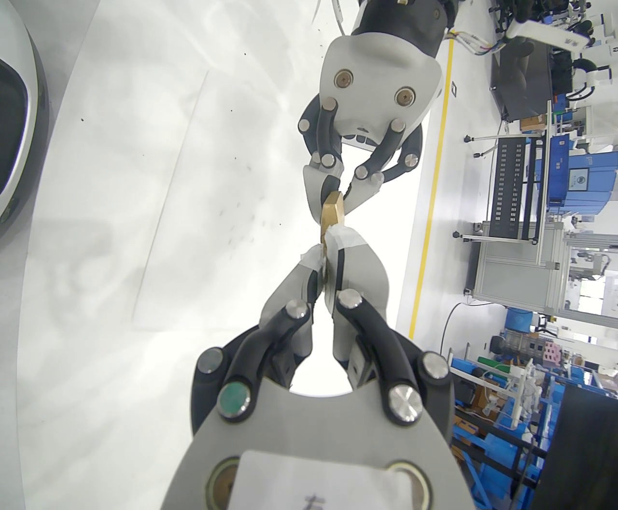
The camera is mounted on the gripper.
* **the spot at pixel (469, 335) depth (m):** 3.21
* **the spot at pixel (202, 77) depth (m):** 0.24
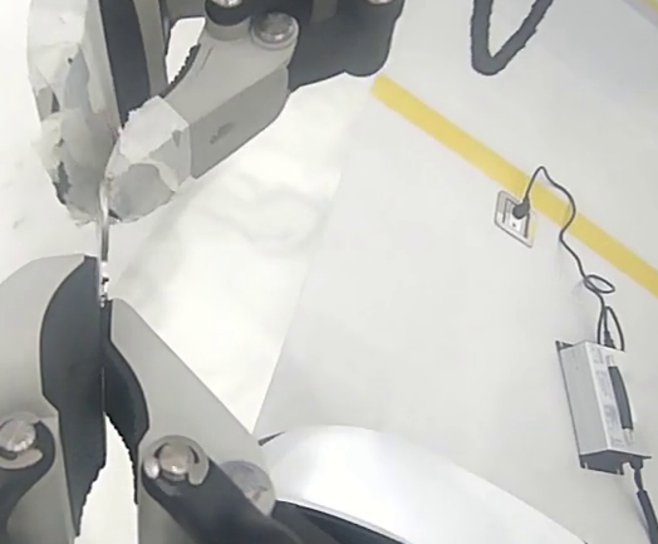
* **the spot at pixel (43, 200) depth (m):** 0.29
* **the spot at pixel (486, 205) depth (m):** 1.74
